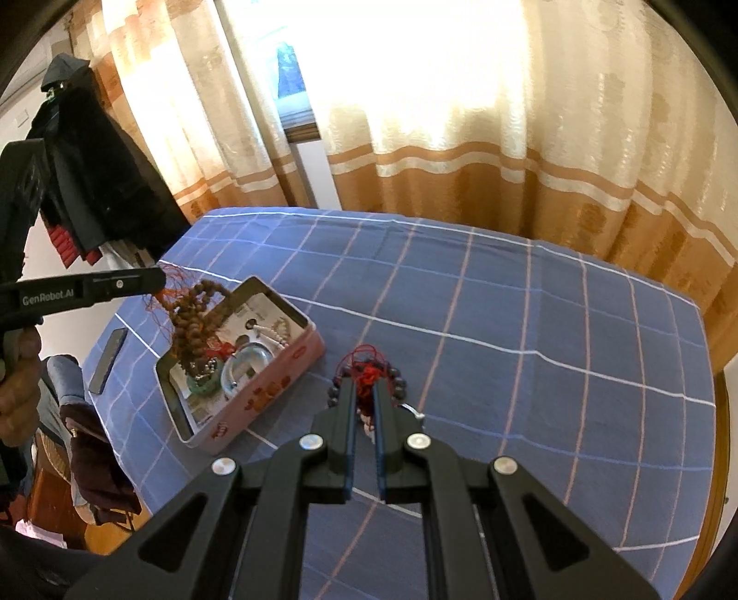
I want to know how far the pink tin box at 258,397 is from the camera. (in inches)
10.9 inches
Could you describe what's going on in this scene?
A table with a blue checked cloth stands in front of closed, patterned curtains, with an open tin of beads and bracelets on it. A dark two-jawed gripper in the foreground is at some dark beads with red strings, while another gripper at the left, with a hand beside it, is at a brown beaded item over the tin. Dark jackets hang in the corner at the left.
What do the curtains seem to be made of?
Woven fabric
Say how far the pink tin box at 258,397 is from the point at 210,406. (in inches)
3.5 inches
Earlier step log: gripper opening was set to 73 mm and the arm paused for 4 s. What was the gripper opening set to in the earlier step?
The gripper opening was set to 73 mm.
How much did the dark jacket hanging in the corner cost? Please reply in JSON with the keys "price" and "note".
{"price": null, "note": "The photo can't show what the jacket cost, so I can't tell."}
